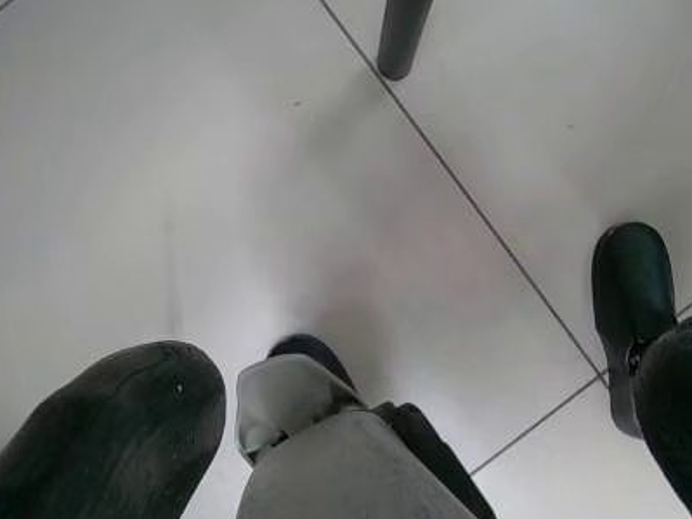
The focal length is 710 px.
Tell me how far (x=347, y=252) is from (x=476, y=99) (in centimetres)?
17.5

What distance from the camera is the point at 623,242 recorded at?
0.618 meters

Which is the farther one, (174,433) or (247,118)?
(247,118)

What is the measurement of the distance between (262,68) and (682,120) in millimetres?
376

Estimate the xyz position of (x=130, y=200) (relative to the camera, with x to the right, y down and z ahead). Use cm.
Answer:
(-18.7, -5.1, 62.7)

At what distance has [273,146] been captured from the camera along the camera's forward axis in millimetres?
627

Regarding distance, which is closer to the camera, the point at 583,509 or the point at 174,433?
the point at 174,433

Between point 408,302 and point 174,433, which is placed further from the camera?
point 408,302

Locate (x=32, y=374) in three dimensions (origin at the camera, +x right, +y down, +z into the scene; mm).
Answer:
(-276, 101, 620)

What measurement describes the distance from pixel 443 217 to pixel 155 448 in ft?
1.864

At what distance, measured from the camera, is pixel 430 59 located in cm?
63.2

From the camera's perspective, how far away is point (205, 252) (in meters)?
0.623

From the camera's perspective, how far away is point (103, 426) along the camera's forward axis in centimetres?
7.1

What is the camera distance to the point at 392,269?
2.076 feet

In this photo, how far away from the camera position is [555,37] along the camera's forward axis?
2.053 feet

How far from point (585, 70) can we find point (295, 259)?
0.304 metres

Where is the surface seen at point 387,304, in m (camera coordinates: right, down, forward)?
(0.038, 0.041, 0.634)

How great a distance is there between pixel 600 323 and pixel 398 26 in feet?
1.029

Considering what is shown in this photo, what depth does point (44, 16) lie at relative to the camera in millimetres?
630

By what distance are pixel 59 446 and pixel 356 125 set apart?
57.7 centimetres

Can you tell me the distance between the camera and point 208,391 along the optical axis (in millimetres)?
96
